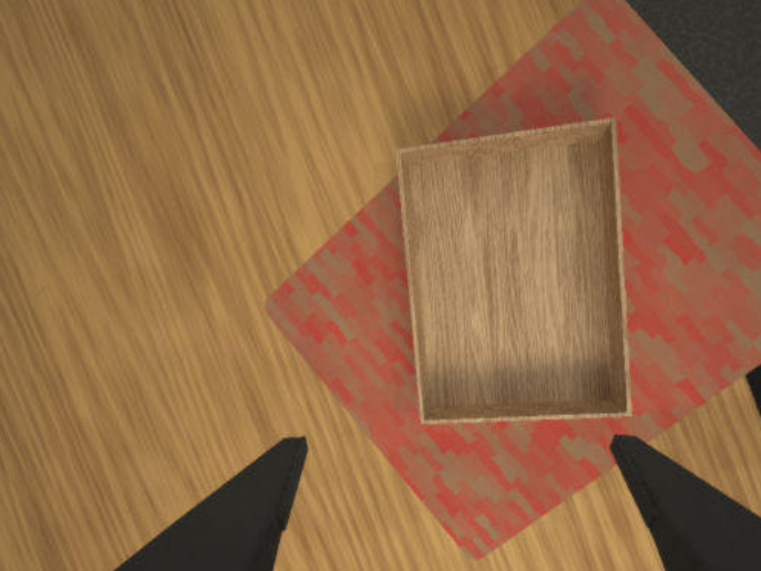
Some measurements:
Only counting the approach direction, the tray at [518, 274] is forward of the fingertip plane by 25 centimeters.
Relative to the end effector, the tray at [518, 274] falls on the right.
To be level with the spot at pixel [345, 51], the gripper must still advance 37 centimeters.
